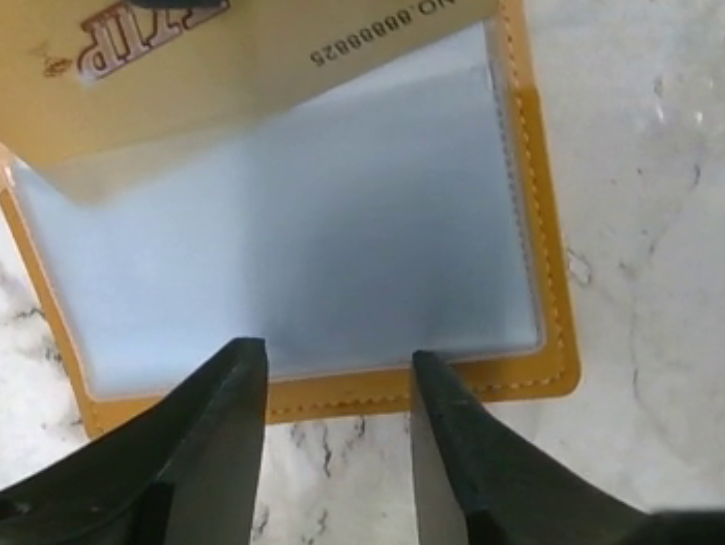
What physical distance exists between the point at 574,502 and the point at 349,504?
11.0 centimetres

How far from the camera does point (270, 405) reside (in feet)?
0.562

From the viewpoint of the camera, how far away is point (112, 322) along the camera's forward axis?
16.9 centimetres

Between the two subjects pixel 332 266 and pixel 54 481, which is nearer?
pixel 54 481

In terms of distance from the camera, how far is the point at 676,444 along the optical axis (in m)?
0.159

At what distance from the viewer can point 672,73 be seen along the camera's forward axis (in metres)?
0.129

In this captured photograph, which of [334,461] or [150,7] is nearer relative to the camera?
[150,7]

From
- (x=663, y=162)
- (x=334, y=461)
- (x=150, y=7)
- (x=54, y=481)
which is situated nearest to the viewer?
(x=54, y=481)

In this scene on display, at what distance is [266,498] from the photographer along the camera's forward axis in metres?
0.185

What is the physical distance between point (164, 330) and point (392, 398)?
0.049 metres

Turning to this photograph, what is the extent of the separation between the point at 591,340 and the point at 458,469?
0.072 meters

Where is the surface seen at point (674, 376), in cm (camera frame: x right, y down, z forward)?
(5.9, 2.0, 15.3)

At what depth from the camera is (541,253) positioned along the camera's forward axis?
0.479ft

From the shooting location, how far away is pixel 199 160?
148 millimetres

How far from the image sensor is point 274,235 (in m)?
0.154

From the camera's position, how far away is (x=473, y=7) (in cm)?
12.4

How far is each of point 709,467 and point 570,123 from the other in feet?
0.251

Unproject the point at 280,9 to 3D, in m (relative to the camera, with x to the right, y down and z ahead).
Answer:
(-0.012, -0.040, 0.123)

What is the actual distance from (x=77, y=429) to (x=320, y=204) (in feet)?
0.275

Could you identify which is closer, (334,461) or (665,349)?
(665,349)

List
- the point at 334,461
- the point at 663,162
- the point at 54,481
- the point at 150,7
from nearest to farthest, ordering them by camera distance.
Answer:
the point at 54,481 → the point at 150,7 → the point at 663,162 → the point at 334,461

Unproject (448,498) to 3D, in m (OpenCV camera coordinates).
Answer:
(0.009, 0.023, 0.083)

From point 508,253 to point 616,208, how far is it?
0.067 ft
